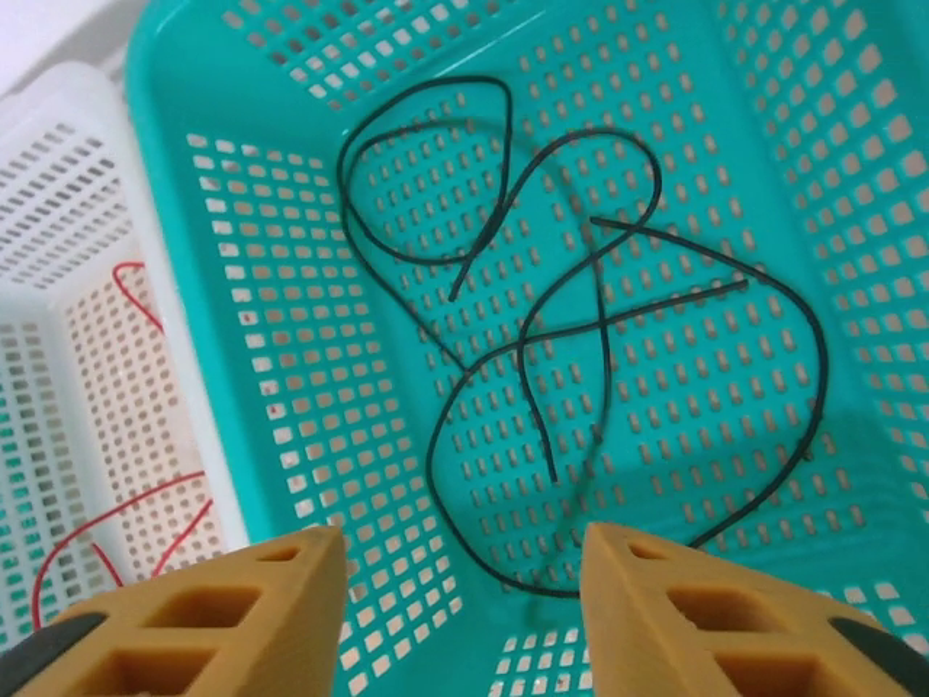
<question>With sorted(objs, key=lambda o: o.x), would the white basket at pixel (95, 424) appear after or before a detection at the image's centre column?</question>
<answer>Before</answer>
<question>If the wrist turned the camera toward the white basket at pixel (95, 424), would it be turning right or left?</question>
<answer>Left</answer>
